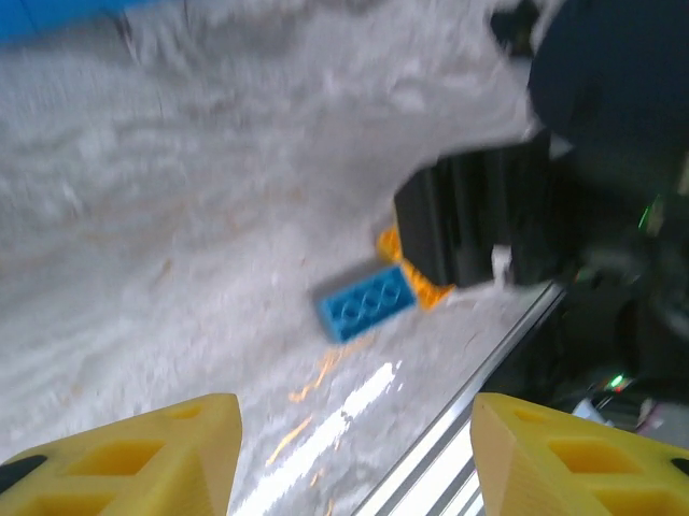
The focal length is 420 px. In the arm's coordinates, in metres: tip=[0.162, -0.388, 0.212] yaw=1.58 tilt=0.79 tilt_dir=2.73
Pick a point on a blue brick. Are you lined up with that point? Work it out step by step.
Blue brick: at (365, 301)
Going straight down, the gripper lands at: (240, 388)
Gap right in the image ~ 0.075 m
Gap up in the image ~ 0.055 m
Image right, in the arm's axes = (cos(yaw), sin(yaw)) = (cos(1.58), sin(1.58)) = (-0.009, 1.000)
Image up, in the arm's axes = (-sin(yaw), cos(yaw)) = (-1.000, -0.009)
Move = gap right * image right + gap up * image up = 0.075 * (-0.009, 1.000) + 0.055 * (-1.000, -0.009) = (-0.056, 0.075) m
New position = tip + move = (0.162, -0.388) + (-0.056, 0.075) = (0.106, -0.313) m
Length of the move = sqrt((-0.056)**2 + 0.075**2) = 0.094 m
Lined up (within 0.02 m)? 0.094 >= 0.02, so no
